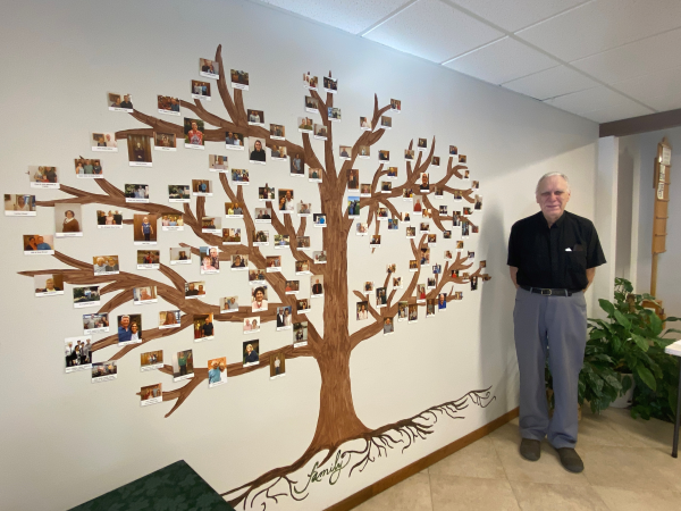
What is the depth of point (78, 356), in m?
1.29
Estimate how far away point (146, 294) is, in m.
1.41
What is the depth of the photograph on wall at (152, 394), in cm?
143.2
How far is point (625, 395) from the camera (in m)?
3.15
